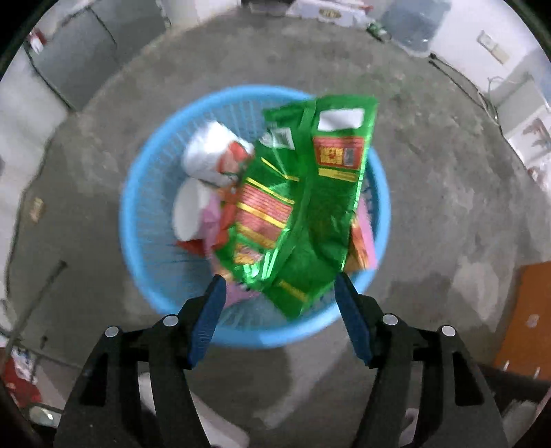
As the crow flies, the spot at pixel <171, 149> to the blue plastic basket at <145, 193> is 6.2 centimetres.
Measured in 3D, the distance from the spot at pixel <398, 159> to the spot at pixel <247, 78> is 39.5 centimetres.
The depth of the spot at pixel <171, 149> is 20.7 centimetres.
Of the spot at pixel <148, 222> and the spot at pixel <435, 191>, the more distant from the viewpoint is the spot at pixel <435, 191>.
